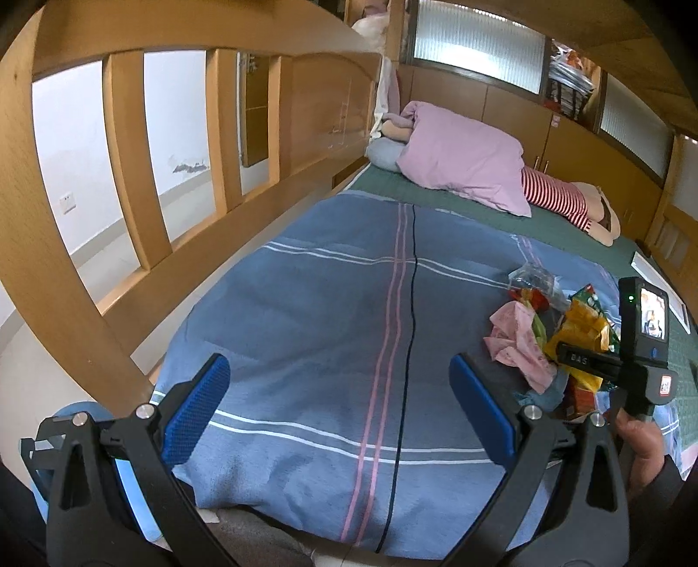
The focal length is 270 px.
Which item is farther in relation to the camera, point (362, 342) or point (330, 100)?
point (330, 100)

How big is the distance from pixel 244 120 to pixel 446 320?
2.062 metres

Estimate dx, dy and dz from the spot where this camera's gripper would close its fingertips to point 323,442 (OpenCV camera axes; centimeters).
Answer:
(-1.3, 11.2, 8.1)

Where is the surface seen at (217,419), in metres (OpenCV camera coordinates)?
(-0.116, 0.133, 0.214)

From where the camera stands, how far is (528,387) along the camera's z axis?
24.9cm

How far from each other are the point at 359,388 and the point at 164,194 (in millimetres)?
1720

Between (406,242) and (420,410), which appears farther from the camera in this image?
(406,242)

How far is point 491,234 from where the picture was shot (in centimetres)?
57.4

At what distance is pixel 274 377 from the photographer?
0.260 m

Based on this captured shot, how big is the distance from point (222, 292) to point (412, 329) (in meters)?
0.265

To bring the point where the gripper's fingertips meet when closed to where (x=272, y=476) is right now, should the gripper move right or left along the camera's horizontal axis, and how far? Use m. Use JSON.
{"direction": "left", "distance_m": 0.056}

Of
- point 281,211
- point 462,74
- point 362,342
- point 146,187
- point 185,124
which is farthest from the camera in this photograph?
point 185,124

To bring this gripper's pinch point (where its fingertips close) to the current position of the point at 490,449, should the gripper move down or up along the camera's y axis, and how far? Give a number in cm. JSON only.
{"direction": "down", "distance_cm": 2.1}

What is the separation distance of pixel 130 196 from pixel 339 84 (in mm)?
569

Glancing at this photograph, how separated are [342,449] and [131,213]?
0.294m

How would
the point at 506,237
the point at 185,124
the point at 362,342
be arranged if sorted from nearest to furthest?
the point at 362,342, the point at 506,237, the point at 185,124

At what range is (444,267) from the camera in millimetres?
442

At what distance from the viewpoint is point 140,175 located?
0.612 ft

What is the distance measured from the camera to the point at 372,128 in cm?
93.5

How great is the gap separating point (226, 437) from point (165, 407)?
0.175 m

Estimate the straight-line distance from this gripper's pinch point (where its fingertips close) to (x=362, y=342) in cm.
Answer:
18.6

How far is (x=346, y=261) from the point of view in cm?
43.2

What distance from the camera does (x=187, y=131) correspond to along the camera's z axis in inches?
54.05

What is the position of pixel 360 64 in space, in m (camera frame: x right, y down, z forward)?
(0.065, -0.633, 0.599)

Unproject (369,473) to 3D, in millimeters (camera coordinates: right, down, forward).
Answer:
(28, 172, 194)

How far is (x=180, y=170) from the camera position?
4.753ft

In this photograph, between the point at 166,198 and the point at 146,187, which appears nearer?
the point at 146,187
